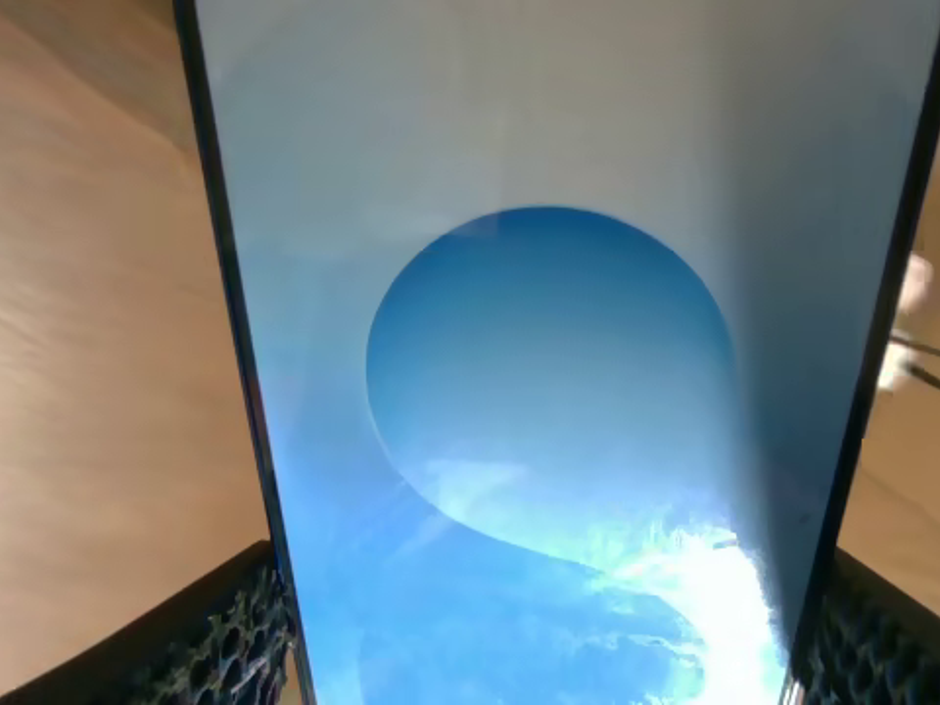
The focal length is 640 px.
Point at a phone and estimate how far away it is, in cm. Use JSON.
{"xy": [568, 198], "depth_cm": 6.8}
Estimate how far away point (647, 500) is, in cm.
8.1
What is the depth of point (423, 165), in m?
0.067
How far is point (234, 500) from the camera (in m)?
0.197
